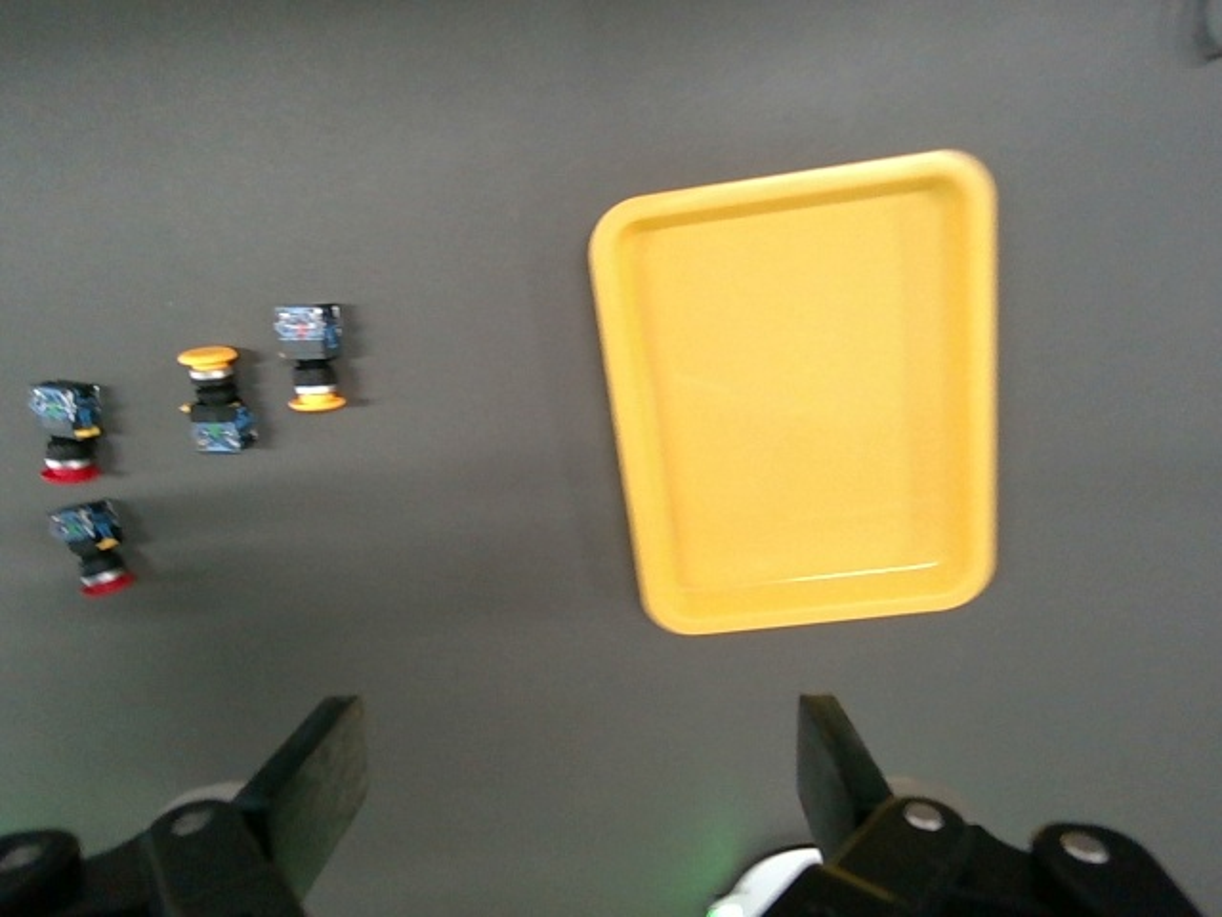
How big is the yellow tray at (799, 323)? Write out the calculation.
True size ≈ 33.3 cm
Edge pixels: (785, 174), (841, 618)
Size in pixels = √((841 - 785)² + (618 - 174)²) = 448 px
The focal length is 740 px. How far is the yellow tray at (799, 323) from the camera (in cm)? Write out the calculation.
Depth = focal length × true size / size in pixels = 740 × 33.3 / 448 = 55.0 cm
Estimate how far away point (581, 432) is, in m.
0.574
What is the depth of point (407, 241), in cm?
53.7
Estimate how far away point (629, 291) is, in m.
0.522
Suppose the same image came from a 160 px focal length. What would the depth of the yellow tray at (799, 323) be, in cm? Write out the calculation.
Depth = focal length × true size / size in pixels = 160 × 33.3 / 448 = 11.9 cm
